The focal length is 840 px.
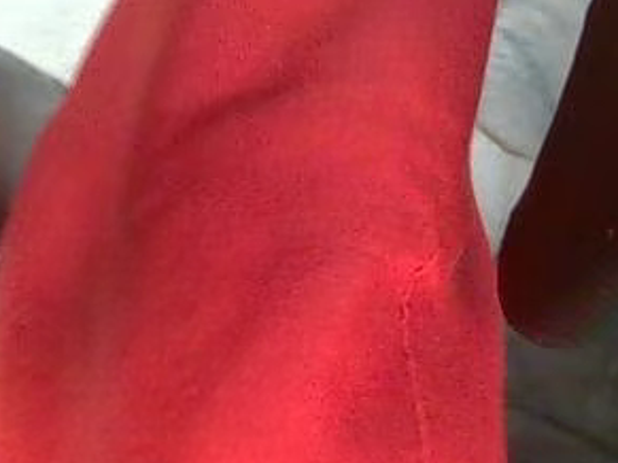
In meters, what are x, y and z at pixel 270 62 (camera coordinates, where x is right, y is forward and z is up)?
(-0.005, 0.105, 0.020)

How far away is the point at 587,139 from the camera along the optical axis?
8.9 centimetres

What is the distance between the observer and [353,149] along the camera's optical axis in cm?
9.5

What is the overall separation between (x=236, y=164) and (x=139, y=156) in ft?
0.06

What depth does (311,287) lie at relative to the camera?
0.08 metres

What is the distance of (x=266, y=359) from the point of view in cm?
8.1

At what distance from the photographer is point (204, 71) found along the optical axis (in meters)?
0.11

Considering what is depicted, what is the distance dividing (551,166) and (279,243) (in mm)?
31

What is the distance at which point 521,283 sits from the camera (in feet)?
0.32

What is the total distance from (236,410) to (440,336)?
23mm

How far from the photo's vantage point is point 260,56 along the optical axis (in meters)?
0.11

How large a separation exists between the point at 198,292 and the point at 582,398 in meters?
0.44

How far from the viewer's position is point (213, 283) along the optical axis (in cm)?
8.8

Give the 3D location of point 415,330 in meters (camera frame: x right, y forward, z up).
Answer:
(0.011, 0.087, -0.010)

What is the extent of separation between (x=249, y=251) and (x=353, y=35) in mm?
33

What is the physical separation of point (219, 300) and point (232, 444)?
1.5cm

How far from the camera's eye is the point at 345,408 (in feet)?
0.27

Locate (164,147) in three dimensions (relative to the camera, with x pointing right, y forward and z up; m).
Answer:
(-0.018, 0.106, 0.011)
